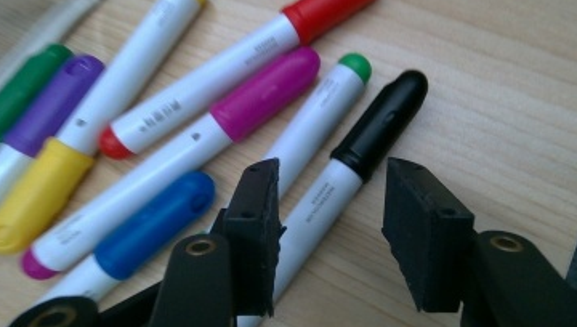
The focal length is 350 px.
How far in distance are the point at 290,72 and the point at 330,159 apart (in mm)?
37

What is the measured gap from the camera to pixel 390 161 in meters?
0.095

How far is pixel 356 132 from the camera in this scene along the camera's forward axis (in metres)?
0.128

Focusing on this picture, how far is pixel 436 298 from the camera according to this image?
7.3 cm

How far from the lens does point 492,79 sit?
13.8cm

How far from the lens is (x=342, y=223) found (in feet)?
0.436

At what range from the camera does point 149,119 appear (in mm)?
138

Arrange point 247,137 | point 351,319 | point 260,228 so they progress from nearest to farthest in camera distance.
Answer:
point 260,228, point 351,319, point 247,137

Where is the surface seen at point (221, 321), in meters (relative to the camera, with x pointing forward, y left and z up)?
(0.050, 0.009, -0.023)

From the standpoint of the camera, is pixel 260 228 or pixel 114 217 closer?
pixel 260 228

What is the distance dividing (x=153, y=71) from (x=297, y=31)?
0.065m

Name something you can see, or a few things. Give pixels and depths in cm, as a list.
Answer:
- black-capped marker (350, 169): 12.6 cm
- green-tipped marker (318, 114): 13.1 cm

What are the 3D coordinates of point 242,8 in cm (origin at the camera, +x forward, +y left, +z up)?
(16.1, 2.1, 7.1)

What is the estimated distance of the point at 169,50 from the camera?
15.6cm

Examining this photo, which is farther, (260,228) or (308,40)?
(308,40)

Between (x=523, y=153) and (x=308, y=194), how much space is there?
8.5 cm

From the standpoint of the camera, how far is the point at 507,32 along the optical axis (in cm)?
14.2

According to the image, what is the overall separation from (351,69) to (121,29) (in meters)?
0.112
